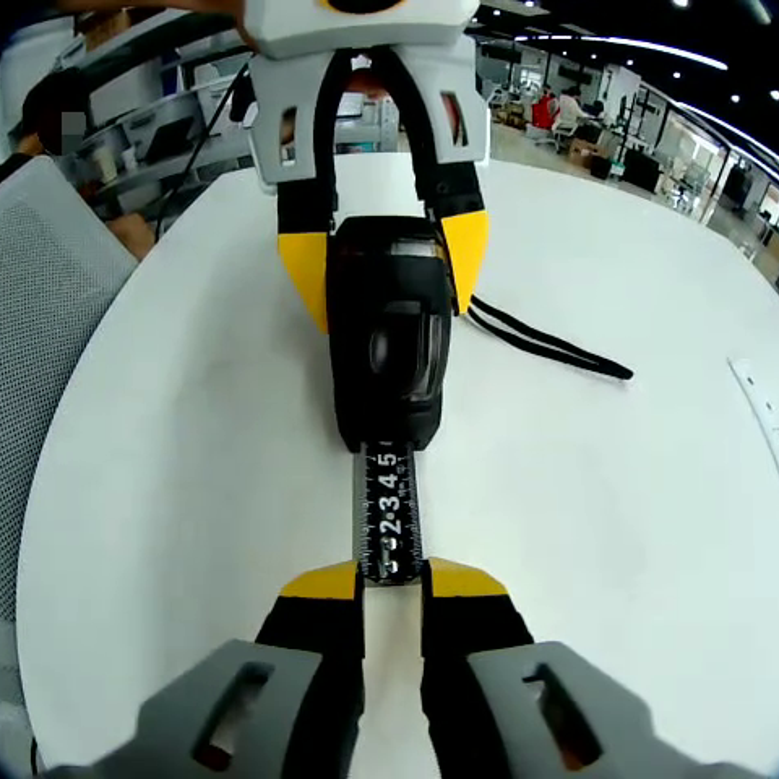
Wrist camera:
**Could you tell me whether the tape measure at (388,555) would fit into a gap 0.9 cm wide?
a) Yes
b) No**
b

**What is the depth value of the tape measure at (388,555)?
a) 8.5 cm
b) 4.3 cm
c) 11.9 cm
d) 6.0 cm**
c

